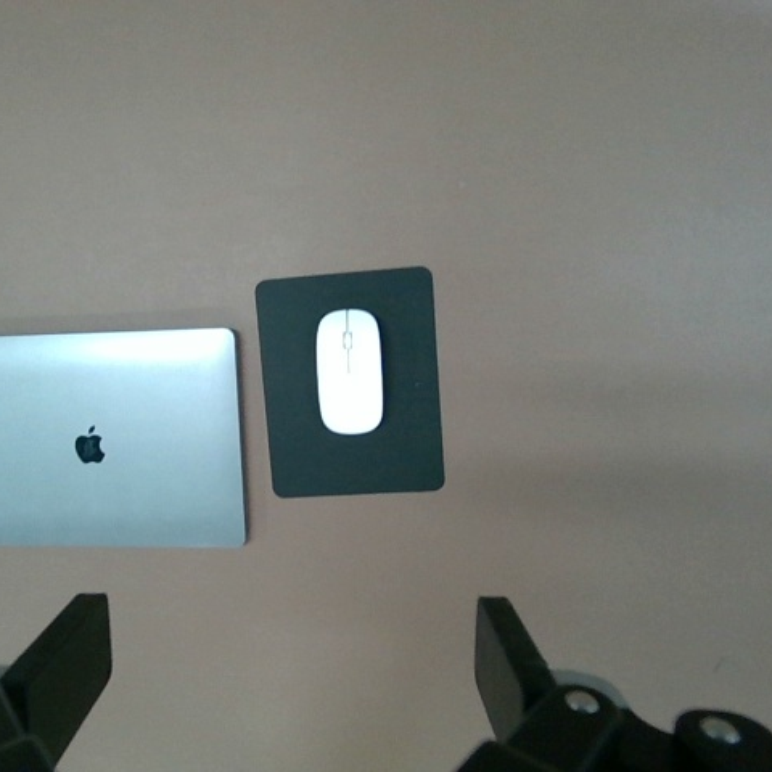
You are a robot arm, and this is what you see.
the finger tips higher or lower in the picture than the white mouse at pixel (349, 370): lower
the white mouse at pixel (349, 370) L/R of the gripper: right
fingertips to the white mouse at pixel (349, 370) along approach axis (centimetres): 40.7
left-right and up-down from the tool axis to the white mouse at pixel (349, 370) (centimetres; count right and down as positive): 2.6, -4.7
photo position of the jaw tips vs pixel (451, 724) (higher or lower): higher
